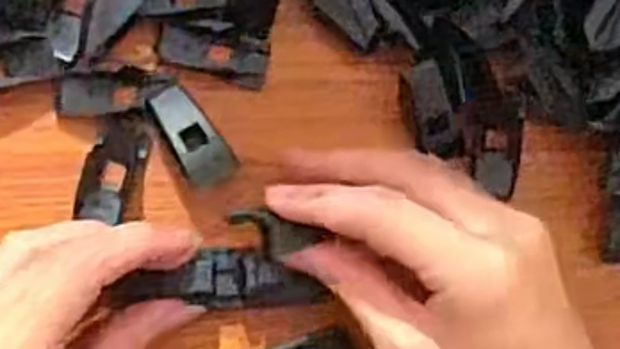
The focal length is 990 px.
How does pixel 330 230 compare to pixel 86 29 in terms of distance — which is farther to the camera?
pixel 86 29

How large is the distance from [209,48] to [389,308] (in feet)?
0.391

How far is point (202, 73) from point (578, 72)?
0.450 ft

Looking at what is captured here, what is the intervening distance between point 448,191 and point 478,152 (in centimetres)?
5.6

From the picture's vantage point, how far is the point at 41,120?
1.160 ft

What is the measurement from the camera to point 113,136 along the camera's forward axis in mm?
355

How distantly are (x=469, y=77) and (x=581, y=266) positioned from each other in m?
0.082

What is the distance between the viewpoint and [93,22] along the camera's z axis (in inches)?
13.85

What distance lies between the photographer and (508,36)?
365 mm

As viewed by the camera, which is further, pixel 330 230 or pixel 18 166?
pixel 18 166

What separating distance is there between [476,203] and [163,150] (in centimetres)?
11.5

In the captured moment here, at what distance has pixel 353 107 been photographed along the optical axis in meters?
0.369

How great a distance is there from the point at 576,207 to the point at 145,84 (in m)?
0.164

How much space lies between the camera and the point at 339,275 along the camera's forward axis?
0.322 m

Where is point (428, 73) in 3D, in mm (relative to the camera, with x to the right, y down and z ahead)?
(43, -36, 355)

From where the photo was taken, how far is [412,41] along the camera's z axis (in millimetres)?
362

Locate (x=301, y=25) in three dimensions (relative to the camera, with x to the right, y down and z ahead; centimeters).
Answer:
(-0.3, -5.5, 36.9)

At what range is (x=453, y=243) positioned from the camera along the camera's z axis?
0.289 m

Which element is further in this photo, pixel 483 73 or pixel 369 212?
pixel 483 73

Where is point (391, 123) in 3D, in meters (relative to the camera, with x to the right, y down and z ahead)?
(0.030, -0.019, 0.368)

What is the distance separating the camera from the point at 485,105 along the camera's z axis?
1.217ft
